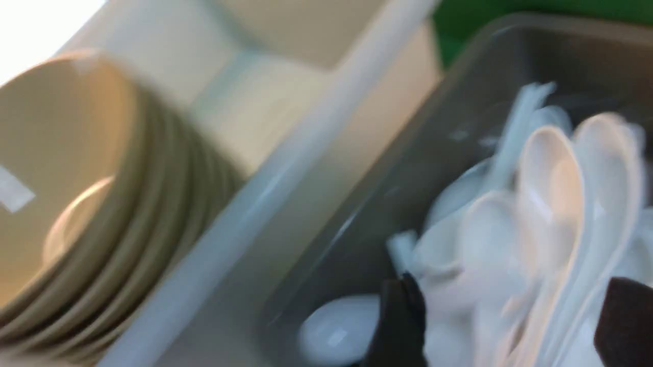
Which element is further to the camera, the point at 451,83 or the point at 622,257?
the point at 451,83

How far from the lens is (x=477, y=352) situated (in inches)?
8.76

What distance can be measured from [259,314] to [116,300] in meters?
0.078

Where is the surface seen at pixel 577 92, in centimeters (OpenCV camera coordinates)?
(14.6, -5.6, 26.9)

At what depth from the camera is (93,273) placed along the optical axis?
0.215 m

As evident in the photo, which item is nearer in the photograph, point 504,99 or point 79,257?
point 79,257

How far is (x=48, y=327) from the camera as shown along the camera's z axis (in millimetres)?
214

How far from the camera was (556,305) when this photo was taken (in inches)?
7.91

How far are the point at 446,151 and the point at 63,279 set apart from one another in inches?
8.30

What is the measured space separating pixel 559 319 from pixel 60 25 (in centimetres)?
57.1

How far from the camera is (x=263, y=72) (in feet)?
1.783

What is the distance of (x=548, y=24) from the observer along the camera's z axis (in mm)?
258

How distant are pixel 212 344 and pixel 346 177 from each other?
117 mm

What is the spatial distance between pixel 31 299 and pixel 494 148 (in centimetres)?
26.5

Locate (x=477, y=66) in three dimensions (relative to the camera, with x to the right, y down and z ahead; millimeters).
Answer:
(90, -73, 276)

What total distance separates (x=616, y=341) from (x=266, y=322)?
0.628 feet

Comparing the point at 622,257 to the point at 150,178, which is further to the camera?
the point at 150,178

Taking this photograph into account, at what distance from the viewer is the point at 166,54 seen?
53.7 cm

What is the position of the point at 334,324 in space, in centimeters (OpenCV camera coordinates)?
(0.5, 7.9, 27.1)

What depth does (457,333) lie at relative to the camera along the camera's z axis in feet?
0.775

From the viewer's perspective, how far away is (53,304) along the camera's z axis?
0.681 ft
